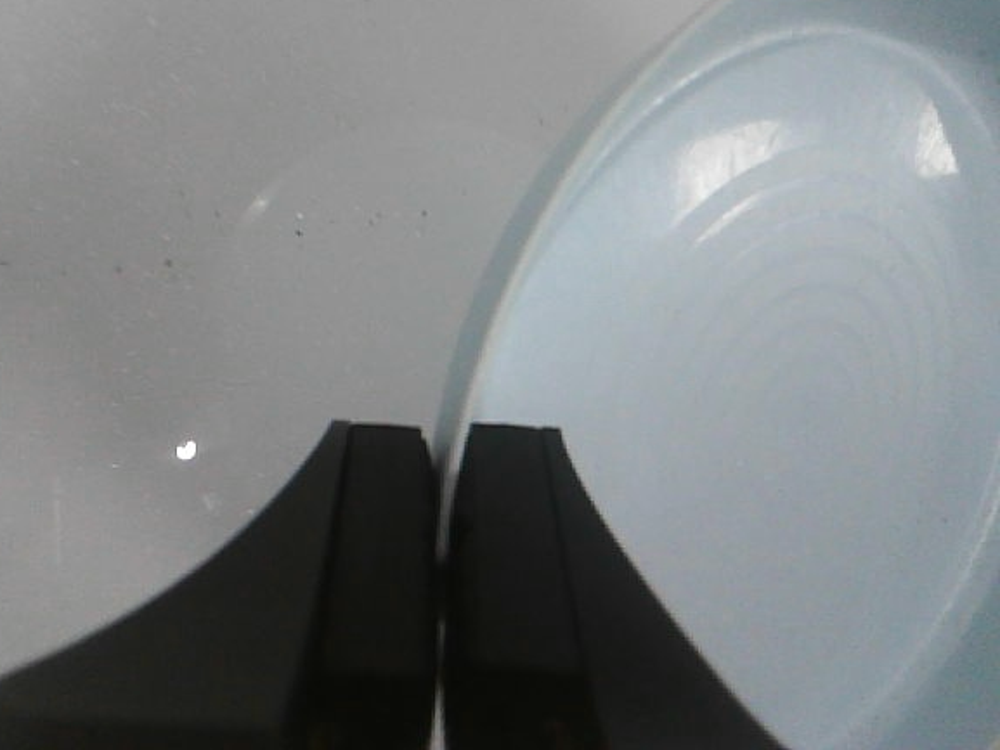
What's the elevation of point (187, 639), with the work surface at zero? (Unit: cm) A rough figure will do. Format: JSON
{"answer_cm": 14}
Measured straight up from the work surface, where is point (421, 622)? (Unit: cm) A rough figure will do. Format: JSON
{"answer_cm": 14}
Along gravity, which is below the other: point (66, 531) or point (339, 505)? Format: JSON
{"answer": "point (66, 531)"}
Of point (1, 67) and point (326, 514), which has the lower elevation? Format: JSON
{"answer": "point (1, 67)"}
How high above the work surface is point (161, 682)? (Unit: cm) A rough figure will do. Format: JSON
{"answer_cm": 14}
